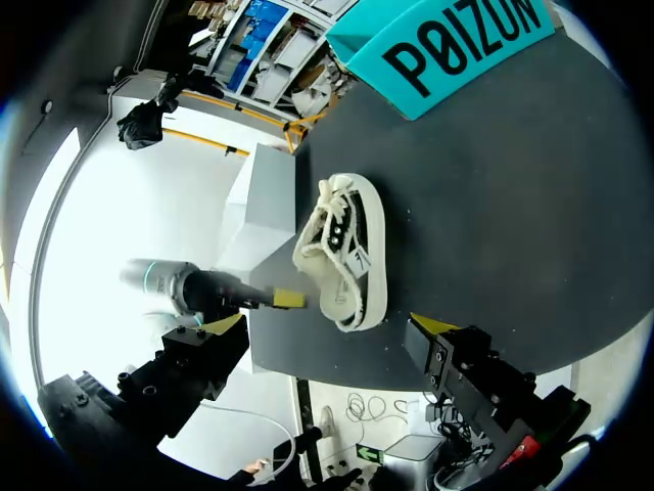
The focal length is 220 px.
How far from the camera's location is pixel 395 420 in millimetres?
871

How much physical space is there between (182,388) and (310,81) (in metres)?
2.561

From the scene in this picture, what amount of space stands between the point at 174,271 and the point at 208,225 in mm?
1497

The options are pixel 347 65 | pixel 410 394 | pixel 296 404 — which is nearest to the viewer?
pixel 347 65

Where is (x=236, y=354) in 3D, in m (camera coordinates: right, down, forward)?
(-0.045, 0.056, 0.090)

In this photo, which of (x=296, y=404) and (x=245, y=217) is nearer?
(x=245, y=217)

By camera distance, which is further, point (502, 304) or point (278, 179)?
point (278, 179)

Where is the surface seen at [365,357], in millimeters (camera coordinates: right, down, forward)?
(61, 181, 301)

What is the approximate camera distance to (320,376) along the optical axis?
0.376 metres

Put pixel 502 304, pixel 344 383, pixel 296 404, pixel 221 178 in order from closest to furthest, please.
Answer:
pixel 502 304 → pixel 344 383 → pixel 296 404 → pixel 221 178

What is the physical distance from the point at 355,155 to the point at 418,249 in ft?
0.819

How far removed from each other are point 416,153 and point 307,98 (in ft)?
7.656

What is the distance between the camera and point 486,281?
187 millimetres

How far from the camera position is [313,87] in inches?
72.22

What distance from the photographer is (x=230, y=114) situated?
71.52 inches

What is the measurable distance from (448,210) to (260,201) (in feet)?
1.429

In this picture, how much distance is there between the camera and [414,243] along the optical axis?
0.911ft

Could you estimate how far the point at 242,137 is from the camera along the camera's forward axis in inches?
78.99

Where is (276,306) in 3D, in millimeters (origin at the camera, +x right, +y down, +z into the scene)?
(-68, 87, 278)

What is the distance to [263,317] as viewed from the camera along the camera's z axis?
0.648 meters

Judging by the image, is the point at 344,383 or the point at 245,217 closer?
the point at 344,383

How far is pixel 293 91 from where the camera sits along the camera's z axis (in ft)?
6.670

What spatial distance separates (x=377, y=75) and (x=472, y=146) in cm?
16.3
